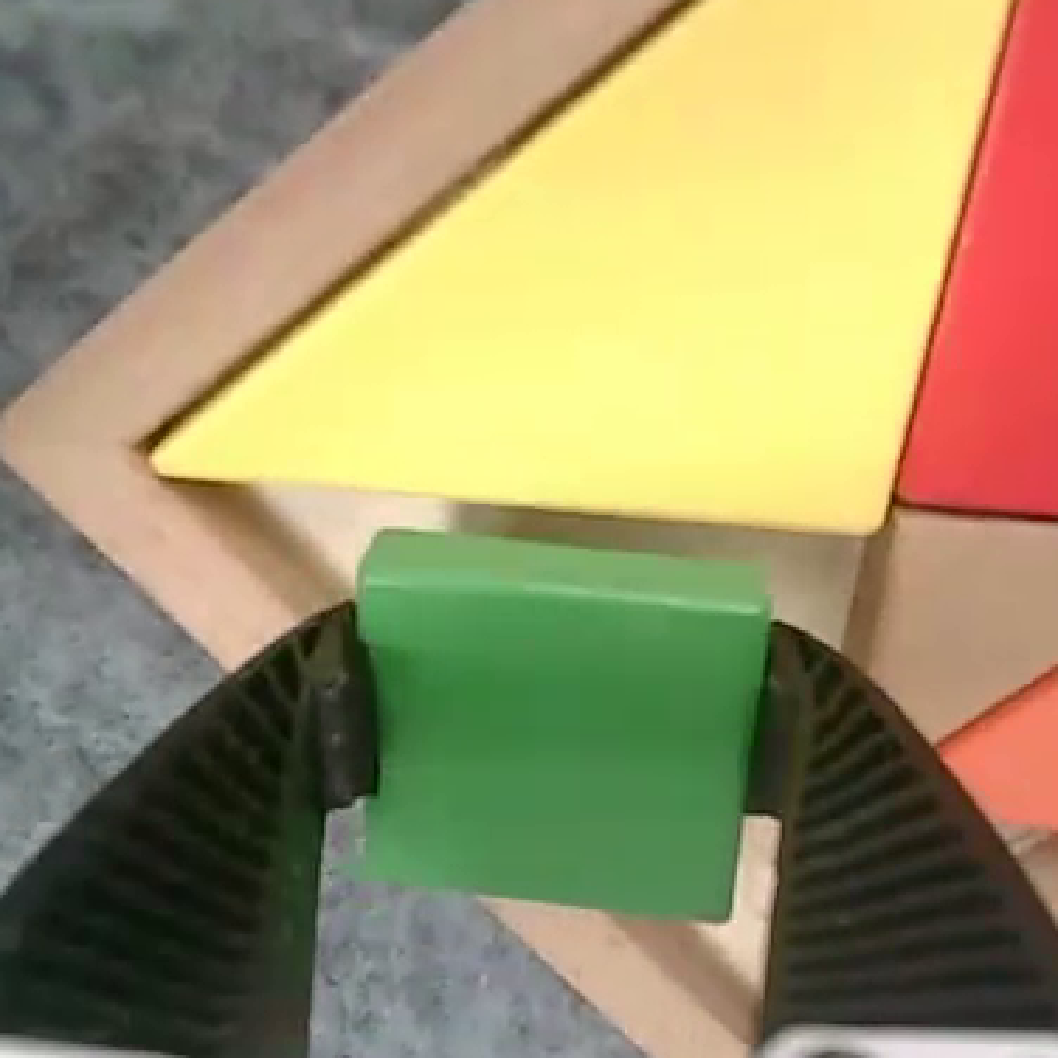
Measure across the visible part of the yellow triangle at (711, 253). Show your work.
Actual size ≈ 4.7 cm
Opposite edges: (582, 97), (893, 475)
Size in the image = √((893 − 582)² + (475 − 97)²) = 489 px
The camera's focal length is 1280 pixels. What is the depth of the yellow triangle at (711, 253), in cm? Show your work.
Distance = focal length × actual size ÷ size in the image = 1280 × 4.7 ÷ 489 = 12.3 cm
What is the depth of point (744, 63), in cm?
10.8
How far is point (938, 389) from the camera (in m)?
0.120
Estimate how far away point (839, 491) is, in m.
0.123
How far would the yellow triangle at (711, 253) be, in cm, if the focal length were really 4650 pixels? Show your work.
Distance = focal length × actual size ÷ size in the image = 4650 × 4.7 ÷ 489 = 44.7 cm
